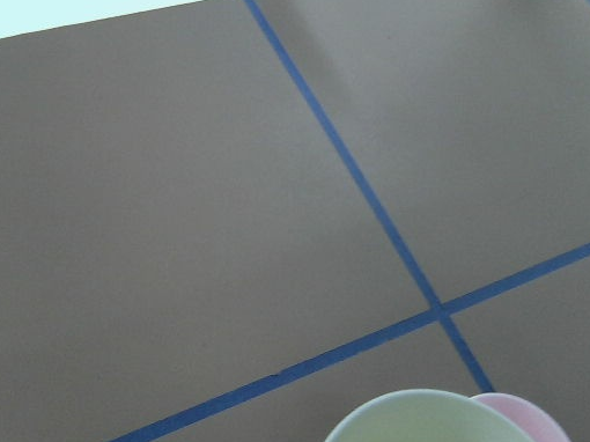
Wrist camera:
Query: Depth order question: does pixel (8, 286) come after pixel (588, 175) going away from the camera?
Result: No.
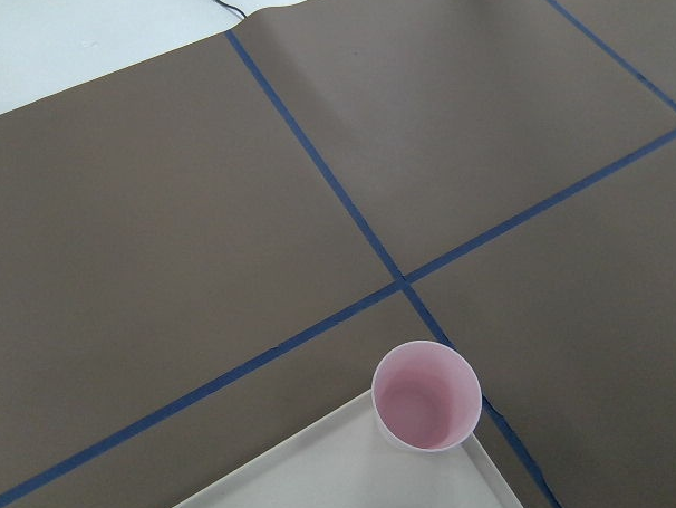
Query: Depth order question: does pixel (513, 89) come after pixel (16, 451) going away from the camera?
Result: Yes.
